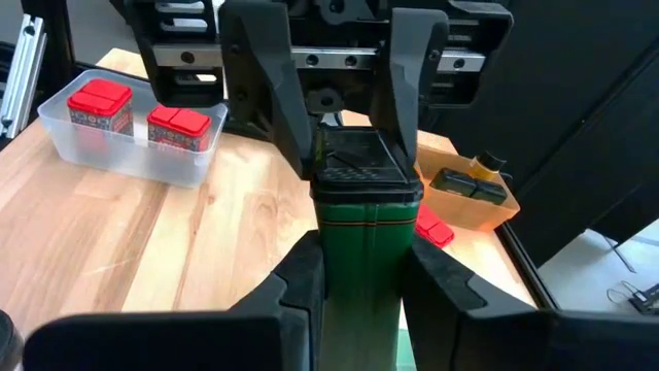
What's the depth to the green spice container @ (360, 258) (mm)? around 93 millimetres
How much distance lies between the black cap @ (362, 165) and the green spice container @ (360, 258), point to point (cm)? around 2.7 centimetres
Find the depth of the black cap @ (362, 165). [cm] around 9.8 centimetres
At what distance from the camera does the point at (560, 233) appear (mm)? around 1653 millimetres
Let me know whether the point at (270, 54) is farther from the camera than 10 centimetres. yes
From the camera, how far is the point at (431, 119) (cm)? around 128.9 centimetres
